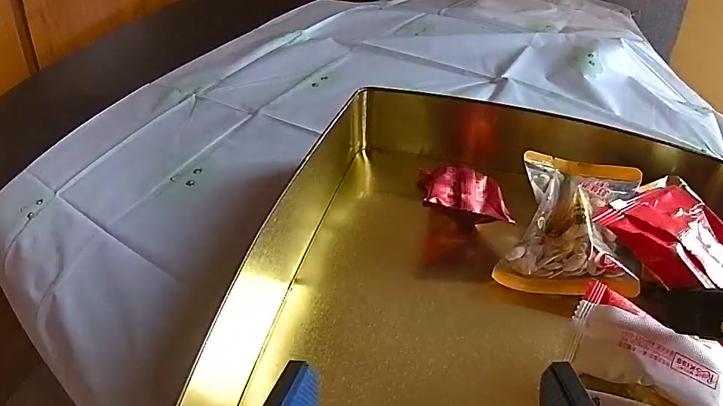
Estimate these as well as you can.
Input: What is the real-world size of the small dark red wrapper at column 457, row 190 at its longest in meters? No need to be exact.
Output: 0.06 m
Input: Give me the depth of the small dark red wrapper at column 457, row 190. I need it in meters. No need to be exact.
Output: 0.27 m
